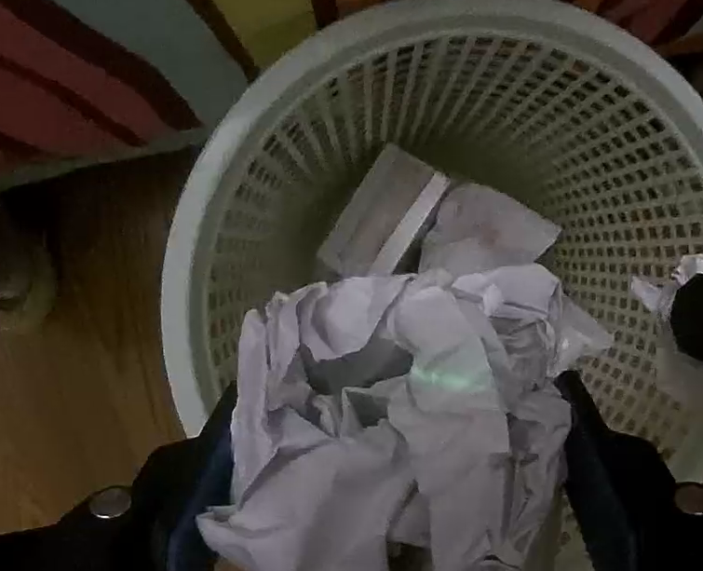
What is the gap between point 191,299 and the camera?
19.7cm

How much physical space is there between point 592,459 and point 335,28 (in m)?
0.164

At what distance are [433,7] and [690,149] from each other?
0.406ft

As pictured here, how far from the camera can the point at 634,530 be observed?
0.067 m

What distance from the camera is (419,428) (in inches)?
3.20

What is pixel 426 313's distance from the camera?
0.094 metres

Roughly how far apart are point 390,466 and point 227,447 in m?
0.030

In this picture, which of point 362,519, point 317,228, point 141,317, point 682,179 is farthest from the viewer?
point 141,317

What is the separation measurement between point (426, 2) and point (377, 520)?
0.573 ft

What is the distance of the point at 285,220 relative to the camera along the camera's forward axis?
293 millimetres

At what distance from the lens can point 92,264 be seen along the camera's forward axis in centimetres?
42.7

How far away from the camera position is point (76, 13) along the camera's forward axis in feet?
0.450

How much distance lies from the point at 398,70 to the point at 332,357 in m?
0.166

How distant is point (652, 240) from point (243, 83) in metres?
0.212

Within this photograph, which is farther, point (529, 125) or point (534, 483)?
point (529, 125)

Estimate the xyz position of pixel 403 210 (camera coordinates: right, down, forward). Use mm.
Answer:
(30, -44, 329)

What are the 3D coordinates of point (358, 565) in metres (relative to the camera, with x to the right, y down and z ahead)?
(0.000, 0.041, 0.077)

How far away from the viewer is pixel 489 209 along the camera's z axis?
1.030ft

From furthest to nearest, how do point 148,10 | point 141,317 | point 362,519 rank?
point 141,317 > point 148,10 > point 362,519

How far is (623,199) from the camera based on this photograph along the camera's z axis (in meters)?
0.273

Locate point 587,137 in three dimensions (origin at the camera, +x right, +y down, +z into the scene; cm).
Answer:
(11.7, -7.3, 26.1)

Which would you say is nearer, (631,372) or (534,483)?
(534,483)

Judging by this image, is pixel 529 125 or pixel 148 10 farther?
pixel 529 125
